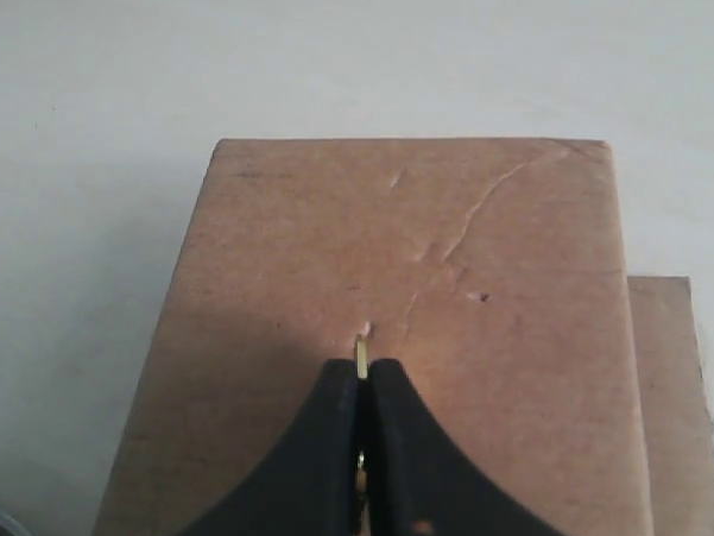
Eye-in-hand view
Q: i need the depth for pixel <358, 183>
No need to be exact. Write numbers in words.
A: Nineteen centimetres.
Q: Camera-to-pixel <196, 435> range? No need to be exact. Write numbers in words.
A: Sixteen centimetres.
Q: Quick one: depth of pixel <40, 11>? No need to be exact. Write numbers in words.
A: Forty-five centimetres.
